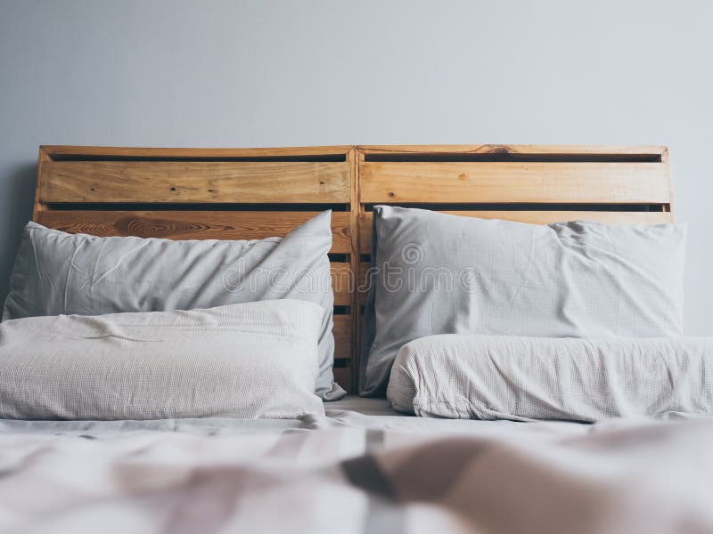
The estimate for the length of the pillow at <516, 280> is 0.7 m.
Along the camera's viewing axis, the pillow at <516, 280> is 1.4 m out.
